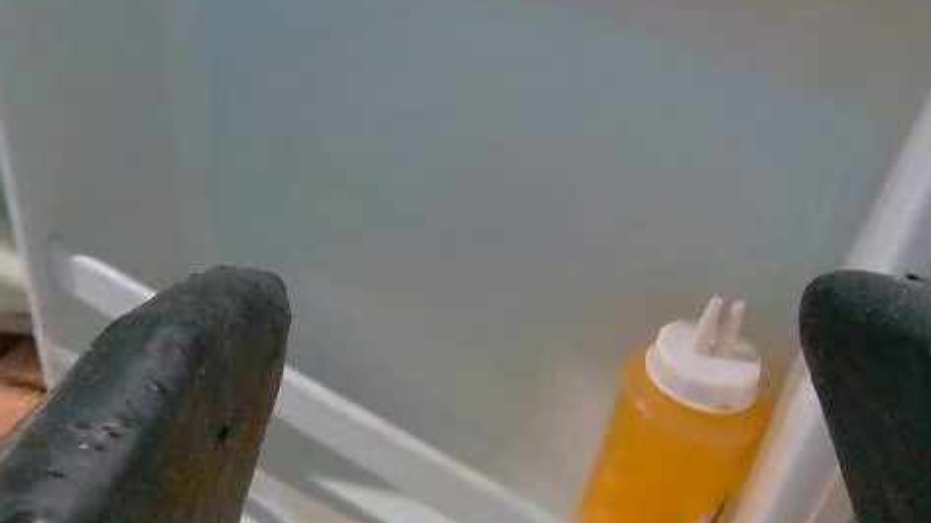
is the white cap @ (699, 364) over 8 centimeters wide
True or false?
False.

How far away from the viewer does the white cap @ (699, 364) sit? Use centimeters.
About 25.1 centimeters.

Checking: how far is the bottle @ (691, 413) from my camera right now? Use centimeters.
About 25.5 centimeters.

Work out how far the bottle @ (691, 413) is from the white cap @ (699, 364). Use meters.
About 0.017 meters.

